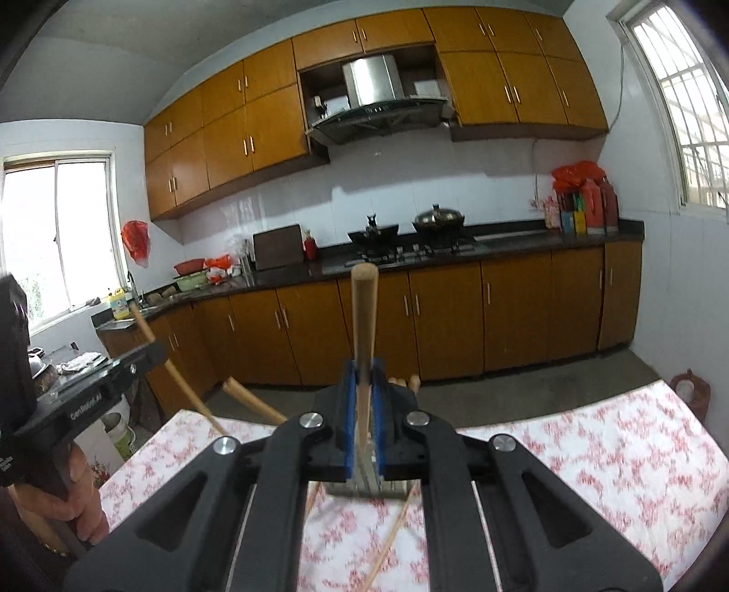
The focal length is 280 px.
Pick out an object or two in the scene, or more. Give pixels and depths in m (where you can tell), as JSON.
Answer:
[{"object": "holder", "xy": [365, 490], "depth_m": 0.339}, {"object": "chopstick", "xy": [363, 318]}]

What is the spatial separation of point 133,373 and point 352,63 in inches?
76.98

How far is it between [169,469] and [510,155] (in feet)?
7.584

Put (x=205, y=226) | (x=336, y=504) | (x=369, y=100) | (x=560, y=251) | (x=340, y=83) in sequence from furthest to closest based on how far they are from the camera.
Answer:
(x=205, y=226)
(x=340, y=83)
(x=369, y=100)
(x=560, y=251)
(x=336, y=504)

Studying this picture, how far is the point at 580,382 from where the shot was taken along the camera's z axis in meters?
1.208

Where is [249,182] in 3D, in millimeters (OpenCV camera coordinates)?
(-847, -855, 1837)

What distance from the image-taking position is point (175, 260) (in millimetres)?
2217

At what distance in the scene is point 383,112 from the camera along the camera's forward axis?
130.9 cm

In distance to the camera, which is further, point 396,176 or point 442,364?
point 396,176

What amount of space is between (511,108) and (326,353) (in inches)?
73.45

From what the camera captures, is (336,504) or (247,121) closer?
(336,504)

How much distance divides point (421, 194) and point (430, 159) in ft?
0.870

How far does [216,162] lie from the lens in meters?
1.627

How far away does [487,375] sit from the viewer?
1559 mm

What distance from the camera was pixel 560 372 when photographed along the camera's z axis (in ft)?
4.451

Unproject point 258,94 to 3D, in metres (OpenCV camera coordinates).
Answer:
(-0.711, -1.367, 1.427)

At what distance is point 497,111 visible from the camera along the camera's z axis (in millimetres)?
1223

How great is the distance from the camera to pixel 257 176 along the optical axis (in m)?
1.750
